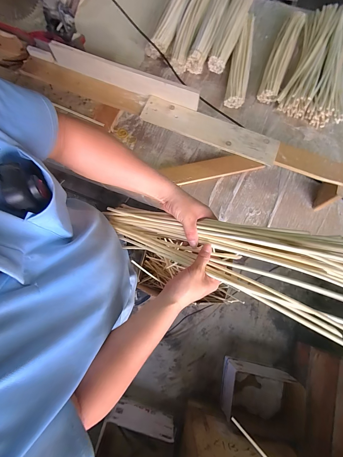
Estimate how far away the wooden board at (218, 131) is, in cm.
59.4
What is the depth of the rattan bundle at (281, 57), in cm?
78.8
